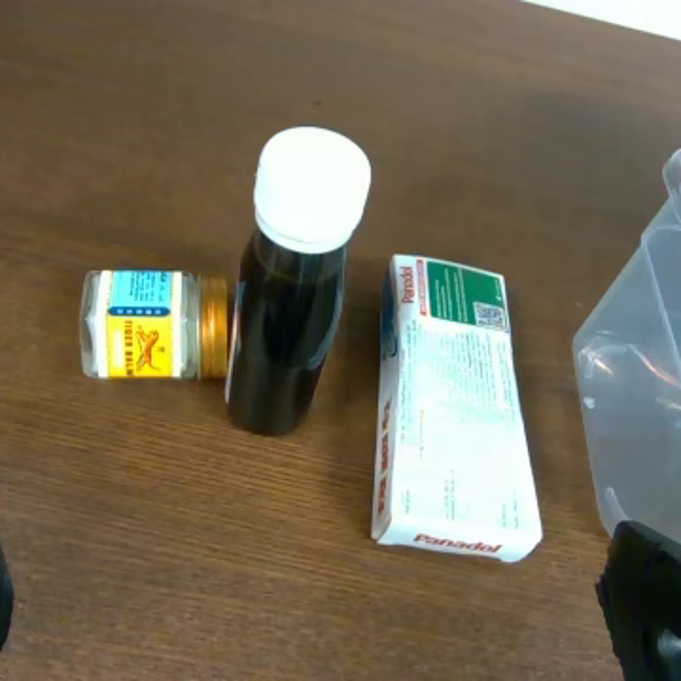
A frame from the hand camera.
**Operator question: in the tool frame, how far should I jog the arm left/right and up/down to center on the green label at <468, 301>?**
Right: 2.6 inches and down: 1.0 inches.

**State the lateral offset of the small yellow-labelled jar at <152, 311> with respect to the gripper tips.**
Left: 2.1 inches.

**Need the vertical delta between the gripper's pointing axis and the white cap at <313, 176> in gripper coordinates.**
Up: 1.6 inches.

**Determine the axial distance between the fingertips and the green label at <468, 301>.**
6.6 inches.

